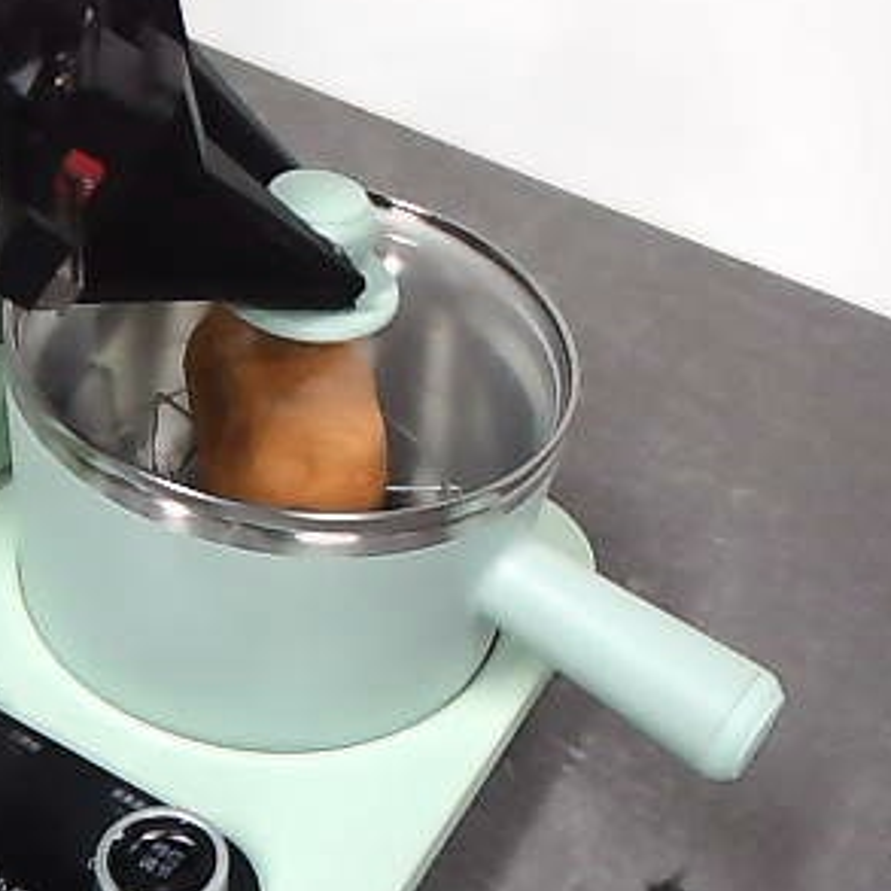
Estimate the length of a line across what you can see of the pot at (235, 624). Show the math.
Physical size ≈ 16.3 cm
Edges: (384, 735), (416, 207)
Apparent size = √((416 − 384)² + (735 − 207)²) = 529 px
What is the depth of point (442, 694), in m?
0.40
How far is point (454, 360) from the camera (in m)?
0.43
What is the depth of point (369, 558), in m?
0.34
